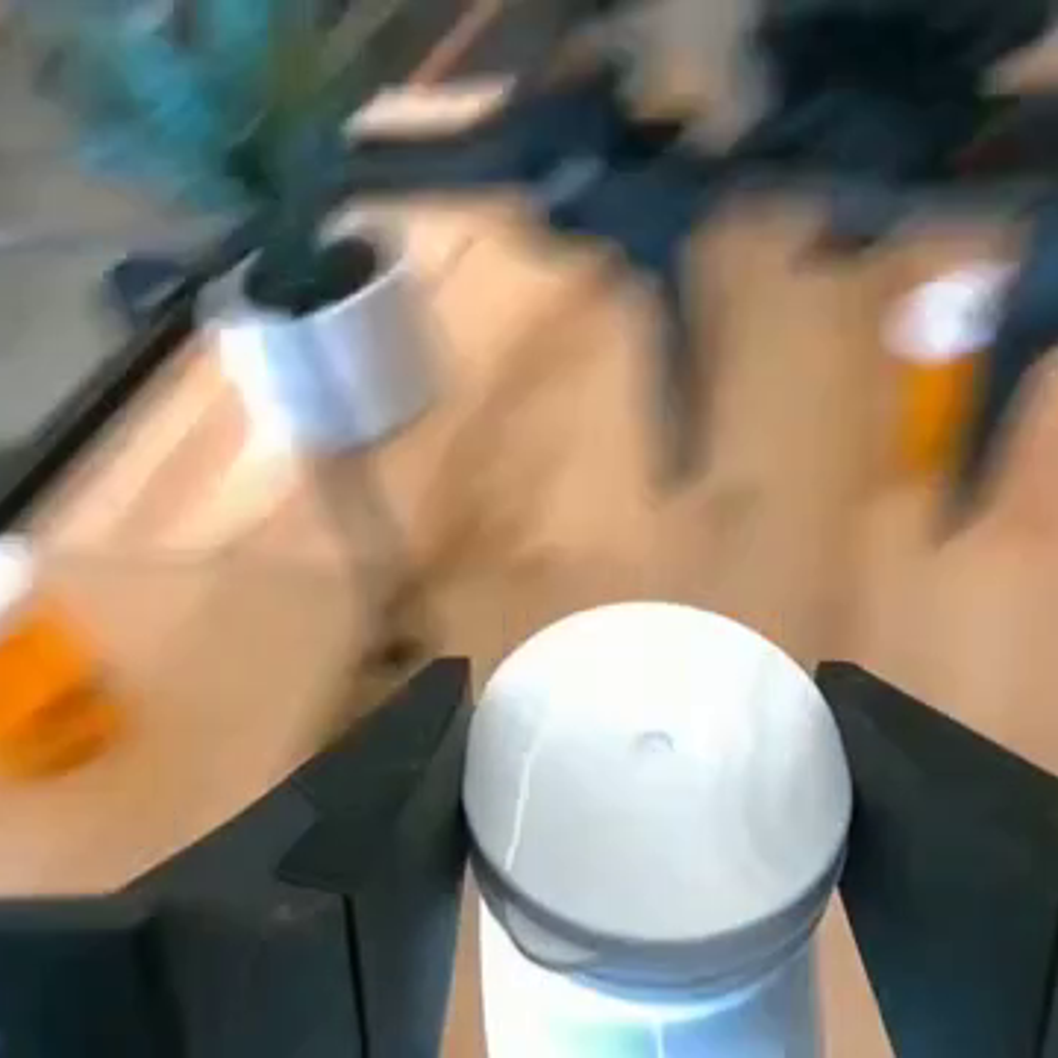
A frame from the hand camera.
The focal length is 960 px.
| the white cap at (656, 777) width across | 0.036 m |
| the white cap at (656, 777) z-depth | 0.088 m |
